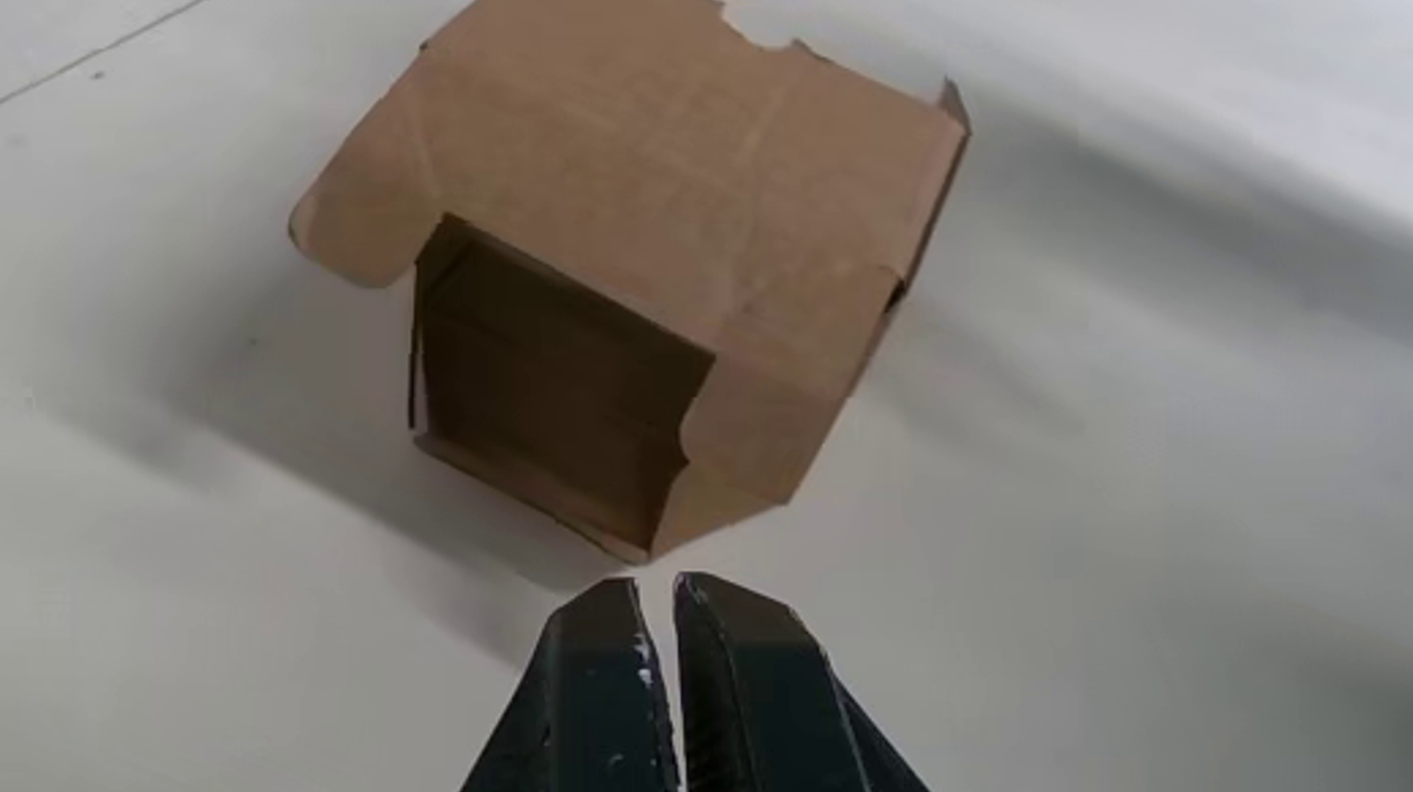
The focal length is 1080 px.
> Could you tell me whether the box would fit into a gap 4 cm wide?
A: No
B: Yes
A
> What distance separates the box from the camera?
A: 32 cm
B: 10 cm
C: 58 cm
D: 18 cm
D
